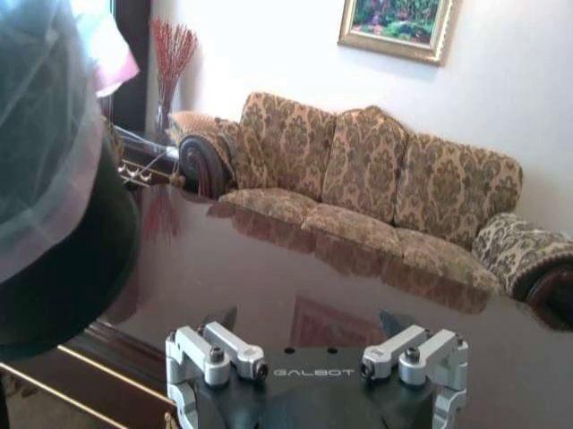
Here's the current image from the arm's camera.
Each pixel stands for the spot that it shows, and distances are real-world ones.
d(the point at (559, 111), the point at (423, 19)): 42.9 in
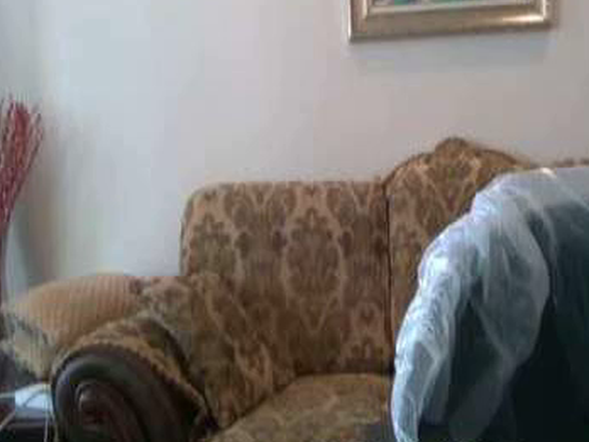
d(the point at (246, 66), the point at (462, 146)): 36.1 in
